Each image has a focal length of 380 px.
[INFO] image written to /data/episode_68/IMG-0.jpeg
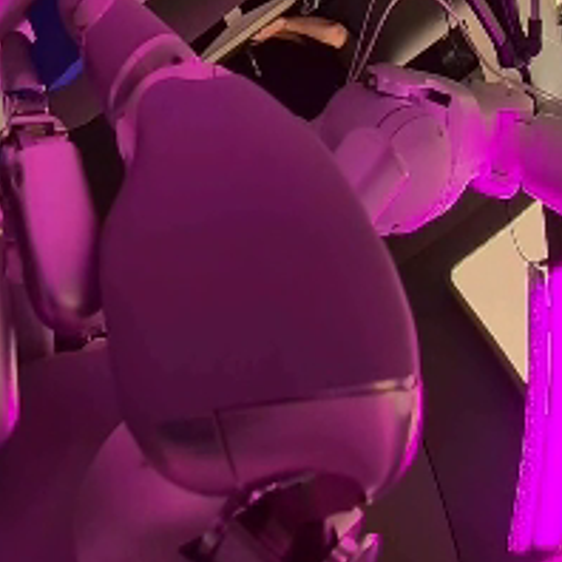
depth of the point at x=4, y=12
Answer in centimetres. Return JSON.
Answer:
{"estimate_cm": 8.4}
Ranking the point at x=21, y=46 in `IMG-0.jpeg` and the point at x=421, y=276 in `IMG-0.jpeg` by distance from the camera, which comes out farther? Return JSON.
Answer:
{"estimate": "point at x=421, y=276 in `IMG-0.jpeg`"}
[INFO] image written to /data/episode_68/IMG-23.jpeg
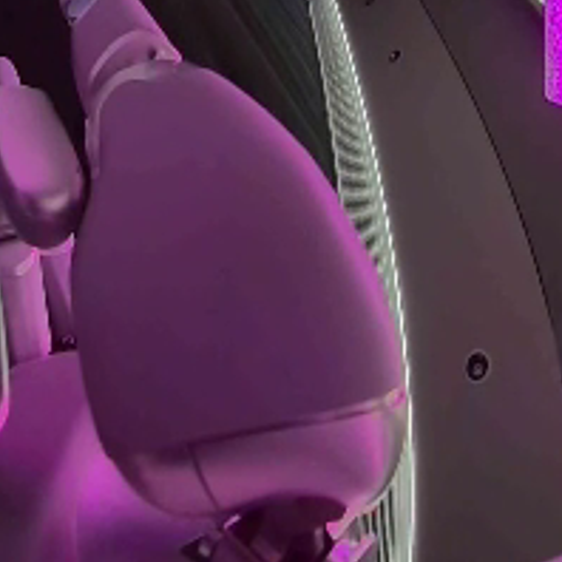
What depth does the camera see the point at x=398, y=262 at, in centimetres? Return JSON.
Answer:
{"estimate_cm": 158.7}
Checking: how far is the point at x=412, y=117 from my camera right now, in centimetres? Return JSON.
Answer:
{"estimate_cm": 179.8}
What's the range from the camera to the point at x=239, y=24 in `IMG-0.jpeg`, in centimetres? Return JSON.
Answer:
{"estimate_cm": 142.4}
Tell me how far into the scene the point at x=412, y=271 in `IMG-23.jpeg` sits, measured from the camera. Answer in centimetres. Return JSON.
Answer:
{"estimate_cm": 154.2}
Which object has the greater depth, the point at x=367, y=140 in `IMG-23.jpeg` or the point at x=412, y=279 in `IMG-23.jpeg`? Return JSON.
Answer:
{"estimate": "point at x=367, y=140 in `IMG-23.jpeg`"}
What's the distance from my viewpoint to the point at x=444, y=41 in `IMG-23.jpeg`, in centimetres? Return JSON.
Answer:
{"estimate_cm": 183.7}
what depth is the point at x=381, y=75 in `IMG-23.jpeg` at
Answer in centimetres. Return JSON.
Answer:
{"estimate_cm": 200.7}
